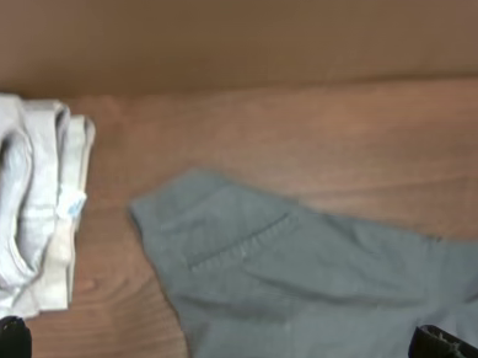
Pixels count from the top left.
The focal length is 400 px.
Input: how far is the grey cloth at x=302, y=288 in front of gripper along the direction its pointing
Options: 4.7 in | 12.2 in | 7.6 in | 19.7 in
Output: 12.2 in
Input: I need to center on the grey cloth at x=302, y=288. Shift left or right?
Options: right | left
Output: right
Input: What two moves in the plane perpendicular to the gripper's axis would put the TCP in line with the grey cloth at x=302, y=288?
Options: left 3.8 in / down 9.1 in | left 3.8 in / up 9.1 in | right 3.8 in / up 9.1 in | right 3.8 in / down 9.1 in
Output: right 3.8 in / down 9.1 in
